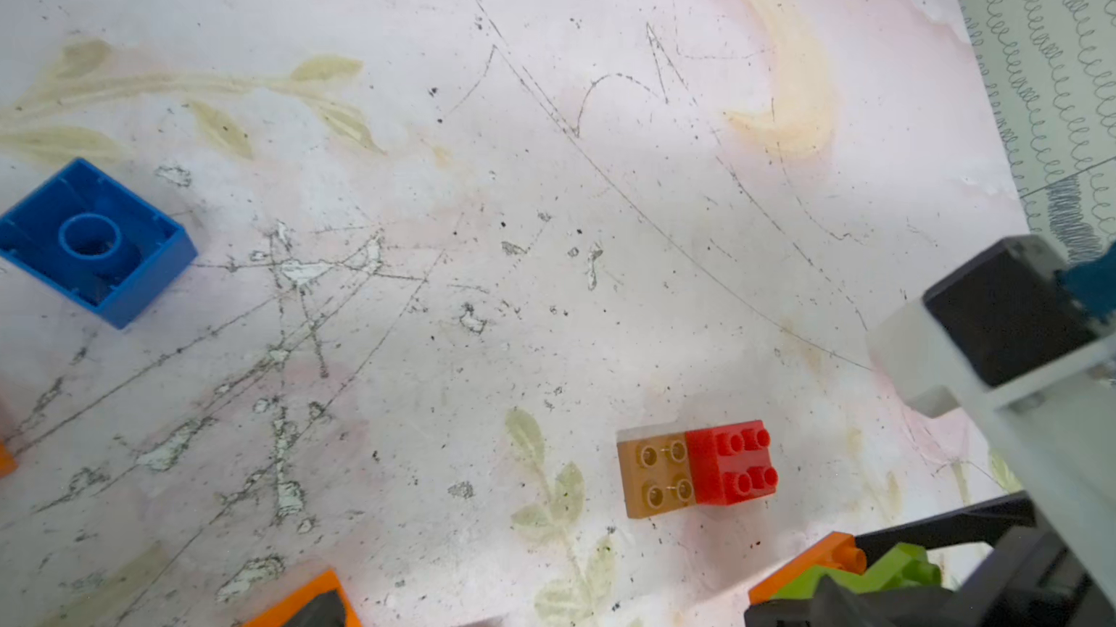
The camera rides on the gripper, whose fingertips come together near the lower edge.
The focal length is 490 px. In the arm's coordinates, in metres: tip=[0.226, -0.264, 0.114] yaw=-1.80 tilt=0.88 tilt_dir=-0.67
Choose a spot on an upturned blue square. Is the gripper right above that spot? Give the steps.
Upturned blue square: pixel (87, 243)
Going straight down, the gripper lands at: (456, 567)
Gap right in the image ≈ -0.118 m
Gap up in the image ≈ 0.088 m
Image right, in the arm's axes = (cos(yaw), sin(yaw)) = (cos(-1.80), sin(-1.80)) = (-0.227, -0.974)
Image up, in the arm's axes = (-sin(yaw), cos(yaw)) = (0.974, -0.227)
Move = gap right × image right + gap up × image up = -0.118 × (-0.227, -0.974) + 0.088 × (0.974, -0.227) = (0.112, 0.095) m
Target = tip + move = (0.226, -0.264) + (0.112, 0.095) = (0.338, -0.169) m
Distance to move = √(0.112² + 0.095²) = 0.147 m
Lined up (within 0.02 m)? 0.147 ≥ 0.02, so no
